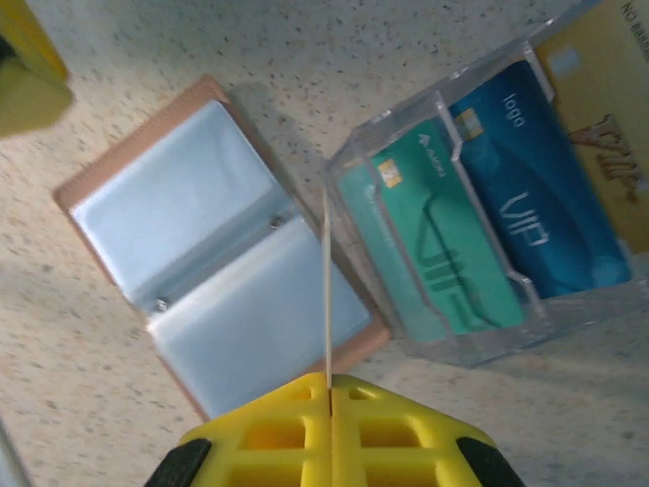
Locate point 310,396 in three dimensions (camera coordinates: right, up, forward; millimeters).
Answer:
(-3, -30, 79)

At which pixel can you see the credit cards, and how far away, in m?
(437, 244), 0.164 m

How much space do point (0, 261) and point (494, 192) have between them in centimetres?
25.0

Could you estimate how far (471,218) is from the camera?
0.150 m

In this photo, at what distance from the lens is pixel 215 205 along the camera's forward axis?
0.192 meters

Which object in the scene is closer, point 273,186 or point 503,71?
point 503,71

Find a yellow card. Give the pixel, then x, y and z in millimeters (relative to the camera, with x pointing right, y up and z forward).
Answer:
(608, 113), at (99, 47, 137)

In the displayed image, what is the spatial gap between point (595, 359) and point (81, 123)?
0.287 m

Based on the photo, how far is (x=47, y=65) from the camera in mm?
127

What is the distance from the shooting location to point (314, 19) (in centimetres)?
19.8

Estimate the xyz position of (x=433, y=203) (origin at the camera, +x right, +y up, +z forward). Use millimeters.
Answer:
(43, 18, 159)

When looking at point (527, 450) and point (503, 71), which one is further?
point (527, 450)

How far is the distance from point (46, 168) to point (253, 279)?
129 mm

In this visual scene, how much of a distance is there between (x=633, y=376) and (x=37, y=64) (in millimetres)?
272

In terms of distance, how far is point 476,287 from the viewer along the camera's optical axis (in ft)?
0.518

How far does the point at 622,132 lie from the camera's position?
13.7 cm

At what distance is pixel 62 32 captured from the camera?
20.8 cm

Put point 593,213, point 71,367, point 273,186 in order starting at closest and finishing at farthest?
1. point 593,213
2. point 273,186
3. point 71,367

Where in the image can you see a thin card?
(327,295)

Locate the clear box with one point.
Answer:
[477,350]

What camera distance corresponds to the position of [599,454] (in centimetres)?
19.1
